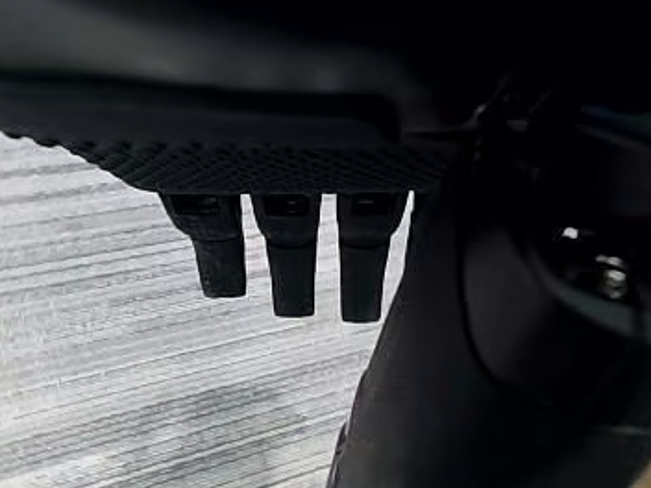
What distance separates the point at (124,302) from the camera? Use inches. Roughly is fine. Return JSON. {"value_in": 23}
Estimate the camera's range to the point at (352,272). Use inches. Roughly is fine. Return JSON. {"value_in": 6}
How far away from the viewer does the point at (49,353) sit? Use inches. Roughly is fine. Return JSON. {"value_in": 22}
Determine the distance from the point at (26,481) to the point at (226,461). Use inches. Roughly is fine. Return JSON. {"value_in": 7}
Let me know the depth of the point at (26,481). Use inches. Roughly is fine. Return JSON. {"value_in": 20}
